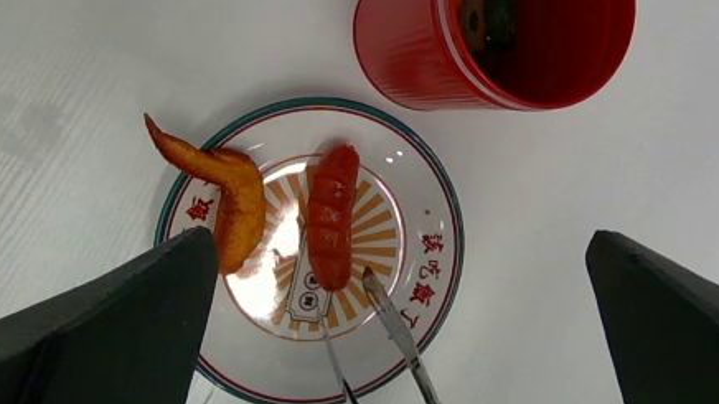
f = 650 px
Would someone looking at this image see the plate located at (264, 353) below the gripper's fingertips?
Yes
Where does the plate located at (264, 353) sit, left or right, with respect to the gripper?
left
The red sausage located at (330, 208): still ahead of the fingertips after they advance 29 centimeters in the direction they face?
No
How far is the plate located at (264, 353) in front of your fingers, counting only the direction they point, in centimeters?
9.0
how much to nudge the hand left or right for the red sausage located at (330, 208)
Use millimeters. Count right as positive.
-52
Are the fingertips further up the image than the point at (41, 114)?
No
